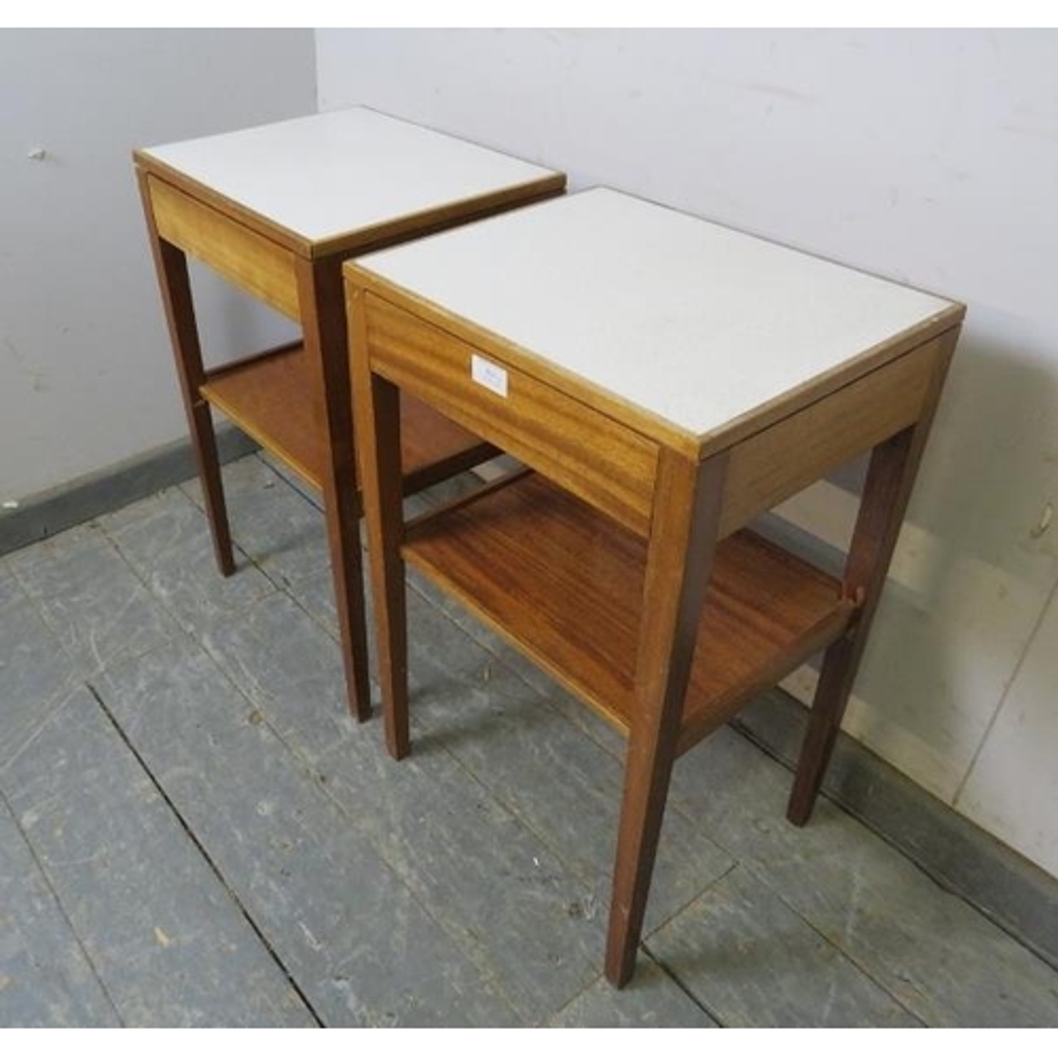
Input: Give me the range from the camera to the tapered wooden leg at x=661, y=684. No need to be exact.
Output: Looks like 128 centimetres.
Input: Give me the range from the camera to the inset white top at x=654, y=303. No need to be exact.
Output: Looks like 131 centimetres.
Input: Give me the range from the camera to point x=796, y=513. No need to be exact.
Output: Looks like 162 centimetres.
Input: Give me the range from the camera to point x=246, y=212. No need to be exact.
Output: Looks like 152 centimetres.
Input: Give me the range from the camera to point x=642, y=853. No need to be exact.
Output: Looks like 141 centimetres.
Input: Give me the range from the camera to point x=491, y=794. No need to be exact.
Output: Looks like 173 centimetres.
